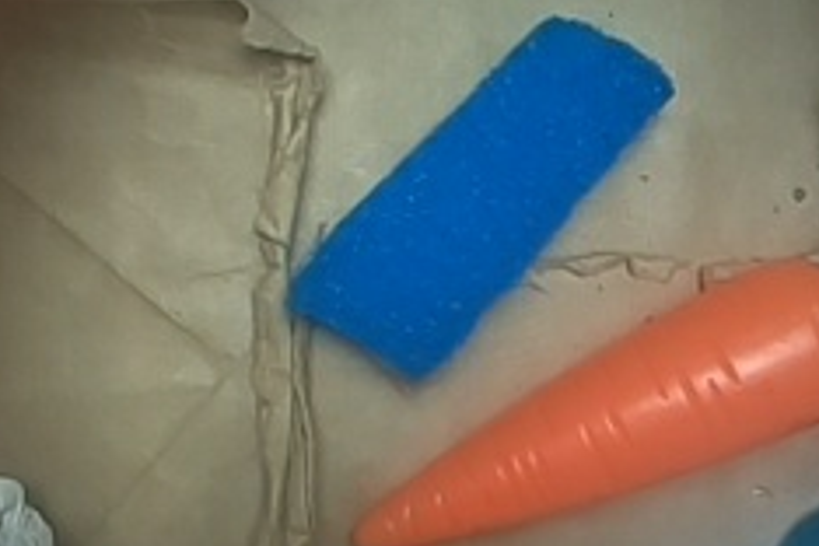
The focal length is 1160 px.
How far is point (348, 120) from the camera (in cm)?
21.6
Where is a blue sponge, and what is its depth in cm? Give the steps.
Location: (481, 201)
Endpoints: (344, 341), (636, 49)
Size in pixels = √((636 - 344)² + (341 - 49)²) = 413 px
Actual size ≈ 7.0 cm
Depth = focal length · actual size / size in pixels = 1160 · 7.0 / 413 = 19.7 cm
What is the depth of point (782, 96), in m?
0.213
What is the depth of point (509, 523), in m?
0.204
